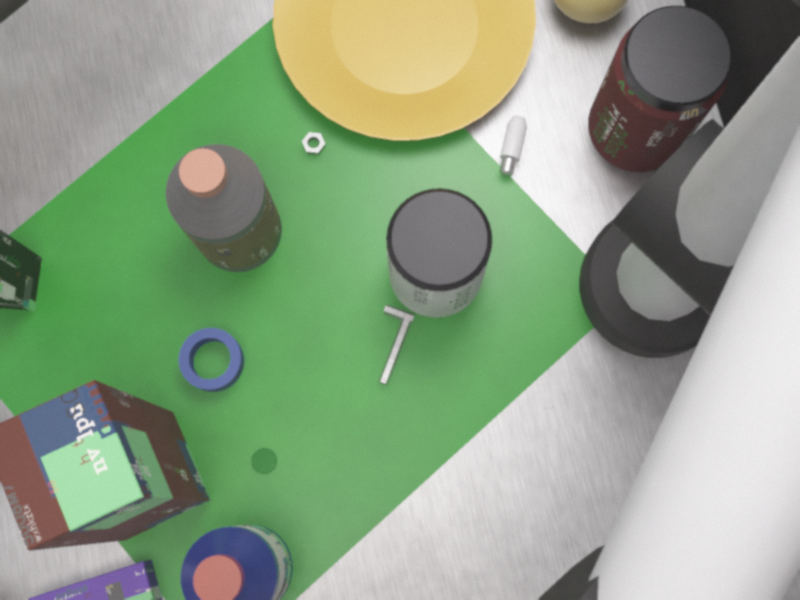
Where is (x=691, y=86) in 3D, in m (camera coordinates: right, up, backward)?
(0.197, 0.145, -0.723)

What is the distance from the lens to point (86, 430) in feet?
2.01

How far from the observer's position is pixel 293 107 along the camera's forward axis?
0.87 m

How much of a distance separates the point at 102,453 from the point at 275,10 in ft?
1.37

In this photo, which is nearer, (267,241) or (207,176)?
(207,176)

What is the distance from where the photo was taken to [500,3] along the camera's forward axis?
0.88 m

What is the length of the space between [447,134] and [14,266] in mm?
351

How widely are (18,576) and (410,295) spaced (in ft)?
1.19

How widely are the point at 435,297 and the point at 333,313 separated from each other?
0.378 ft

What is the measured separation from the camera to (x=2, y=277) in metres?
0.77

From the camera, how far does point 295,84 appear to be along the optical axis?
33.64 inches

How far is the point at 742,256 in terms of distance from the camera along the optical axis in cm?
37.4

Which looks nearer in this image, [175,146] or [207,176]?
[207,176]

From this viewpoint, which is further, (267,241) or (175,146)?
(175,146)

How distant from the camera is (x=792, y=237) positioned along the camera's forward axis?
1.150ft

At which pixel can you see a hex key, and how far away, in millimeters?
(397, 341), 828 millimeters

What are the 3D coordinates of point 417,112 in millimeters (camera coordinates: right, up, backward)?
(14, 151, -859)

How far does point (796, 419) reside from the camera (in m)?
0.36

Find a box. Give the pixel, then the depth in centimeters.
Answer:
(95,468), 61.0 centimeters
